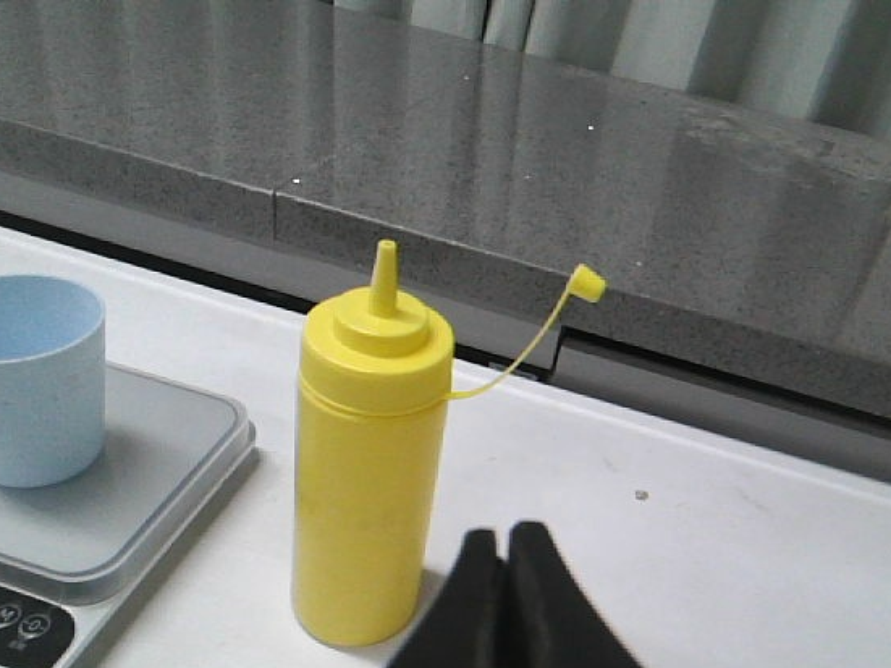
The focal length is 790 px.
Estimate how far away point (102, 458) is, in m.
0.408
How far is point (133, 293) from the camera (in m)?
0.606
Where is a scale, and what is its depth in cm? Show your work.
Location: (76, 542)
Edges: (34, 489), (141, 580)
Size in pixels = sqrt((141 - 34)^2 + (580 - 489)^2) = 140 px
True size: about 6.9 cm
Distance = focal length * true size / size in pixels = 790 * 6.9 / 140 = 38.9 cm
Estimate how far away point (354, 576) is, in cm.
34.6
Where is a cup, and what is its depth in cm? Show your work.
Location: (47, 319)
Edges: (48, 277), (48, 484)
Size in pixels = 484 - 277 = 207 px
True size: about 9.9 cm
Distance = focal length * true size / size in pixels = 790 * 9.9 / 207 = 37.8 cm
